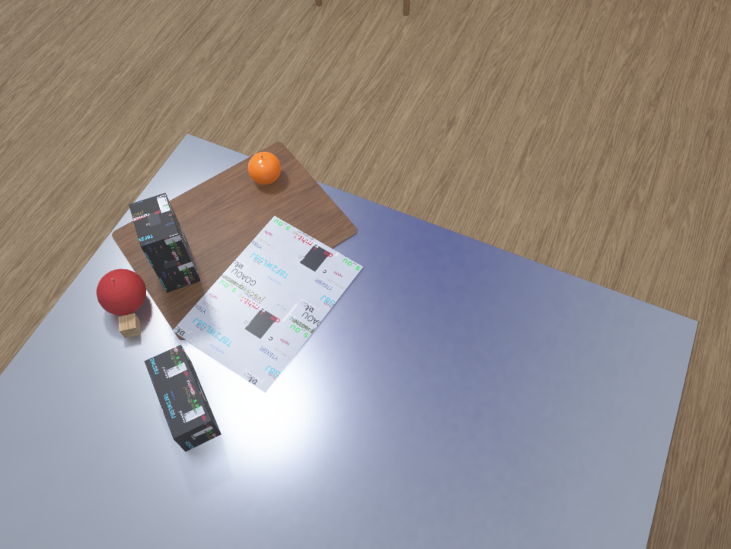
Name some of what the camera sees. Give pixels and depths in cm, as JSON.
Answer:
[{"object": "box", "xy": [164, 242], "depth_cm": 108.4}]

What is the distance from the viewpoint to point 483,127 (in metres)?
2.48

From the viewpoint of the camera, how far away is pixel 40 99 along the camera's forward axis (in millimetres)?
2575

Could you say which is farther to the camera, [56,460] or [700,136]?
[700,136]

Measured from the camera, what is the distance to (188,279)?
3.931 ft

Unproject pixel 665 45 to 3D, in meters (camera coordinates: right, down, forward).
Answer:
(1.230, -0.939, 2.695)

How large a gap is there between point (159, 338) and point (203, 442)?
0.21 metres

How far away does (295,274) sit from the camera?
122.5 centimetres

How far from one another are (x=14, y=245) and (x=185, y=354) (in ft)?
4.90

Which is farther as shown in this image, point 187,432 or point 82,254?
point 82,254

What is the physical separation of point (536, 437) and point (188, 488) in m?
0.56

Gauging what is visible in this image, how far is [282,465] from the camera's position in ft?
3.46

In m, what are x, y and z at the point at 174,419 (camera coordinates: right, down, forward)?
(-0.294, 0.224, 1.014)

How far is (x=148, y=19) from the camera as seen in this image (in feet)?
9.19

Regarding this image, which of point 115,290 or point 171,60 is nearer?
point 115,290

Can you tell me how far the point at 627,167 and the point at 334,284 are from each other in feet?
5.24

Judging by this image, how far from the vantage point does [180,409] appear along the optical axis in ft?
3.35

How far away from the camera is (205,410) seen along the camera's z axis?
102.0 cm
